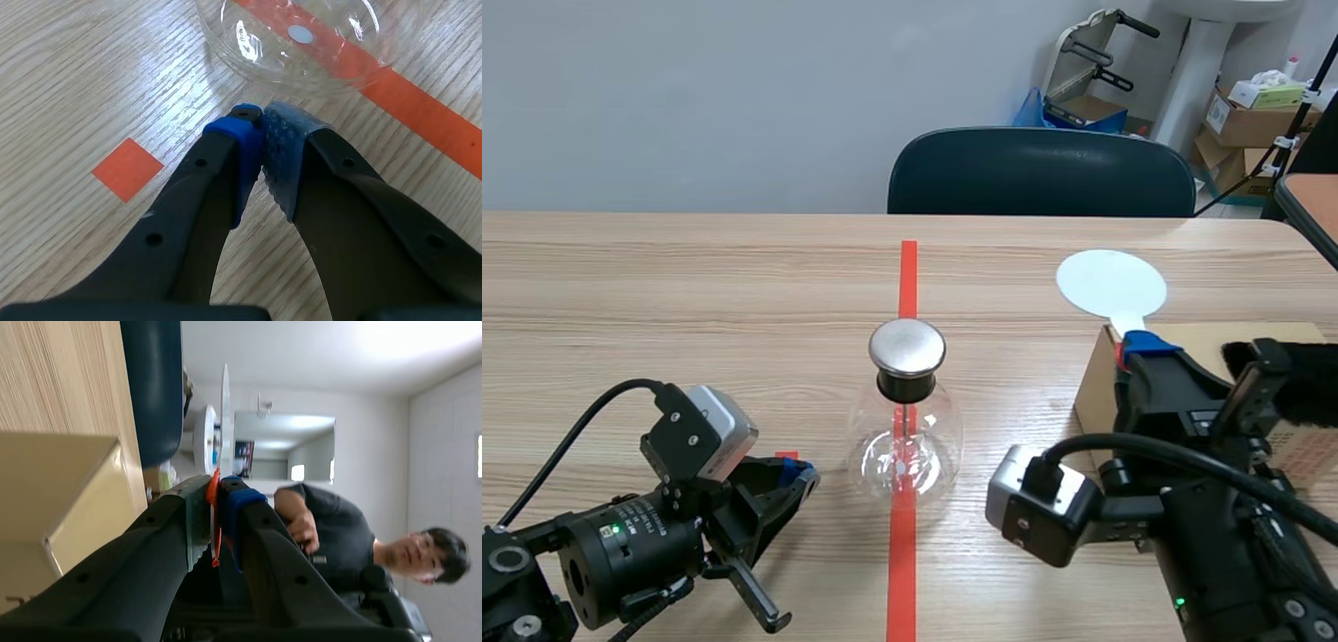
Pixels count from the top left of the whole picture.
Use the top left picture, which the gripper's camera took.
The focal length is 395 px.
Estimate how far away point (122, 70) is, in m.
0.175
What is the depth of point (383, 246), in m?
0.070
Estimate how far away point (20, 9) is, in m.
0.193
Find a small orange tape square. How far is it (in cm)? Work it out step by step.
Position in the image: (127, 168)
Endpoints: (108, 188), (145, 151)
Size in pixels = sqrt((145 - 108)**2 + (188 - 151)**2) = 52 px
True size ~ 1.9 cm
Distance from the camera = focal length * true size / size in pixels = 395 * 1.9 / 52 = 14.4 cm
